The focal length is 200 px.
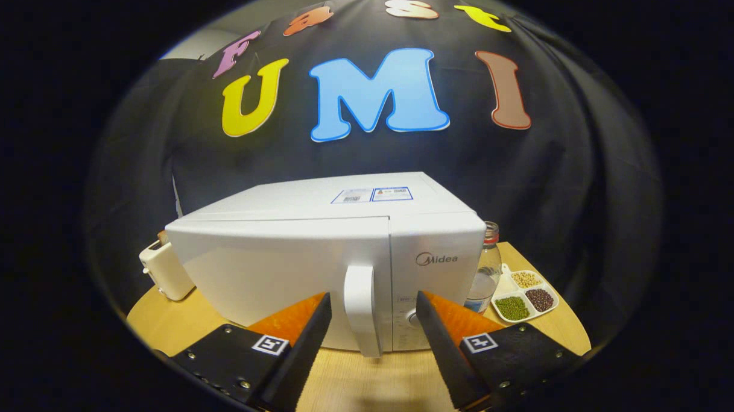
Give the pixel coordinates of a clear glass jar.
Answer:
(487, 270)

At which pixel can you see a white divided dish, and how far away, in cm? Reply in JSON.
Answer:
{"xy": [525, 296], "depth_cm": 23.8}

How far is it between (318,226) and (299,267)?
4.0cm

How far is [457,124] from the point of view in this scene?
0.411m

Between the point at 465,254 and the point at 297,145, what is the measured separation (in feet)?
1.721

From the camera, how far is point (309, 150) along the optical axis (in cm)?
51.0

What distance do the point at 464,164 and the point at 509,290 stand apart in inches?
13.78

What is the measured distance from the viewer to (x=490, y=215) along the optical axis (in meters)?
0.466

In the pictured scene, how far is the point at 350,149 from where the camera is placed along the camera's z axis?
1.602ft

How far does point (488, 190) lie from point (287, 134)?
0.578 meters

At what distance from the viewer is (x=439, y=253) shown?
0.124 meters

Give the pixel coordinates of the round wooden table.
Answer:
(359, 377)

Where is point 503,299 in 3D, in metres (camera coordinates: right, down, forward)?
(0.246, 0.189, 0.253)

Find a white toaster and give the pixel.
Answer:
(164, 270)

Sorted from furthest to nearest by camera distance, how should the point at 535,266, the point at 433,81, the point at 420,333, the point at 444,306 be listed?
the point at 535,266
the point at 433,81
the point at 420,333
the point at 444,306

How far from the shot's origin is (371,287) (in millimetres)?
119

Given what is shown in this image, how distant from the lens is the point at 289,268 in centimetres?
13.6

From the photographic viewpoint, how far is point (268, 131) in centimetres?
50.8

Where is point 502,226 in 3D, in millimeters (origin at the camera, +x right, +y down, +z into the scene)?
(386, 60, 466)

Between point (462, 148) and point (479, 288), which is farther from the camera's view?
point (462, 148)

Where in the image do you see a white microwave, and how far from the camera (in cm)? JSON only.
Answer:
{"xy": [286, 264], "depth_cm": 13.5}

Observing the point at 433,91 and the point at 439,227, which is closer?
the point at 439,227
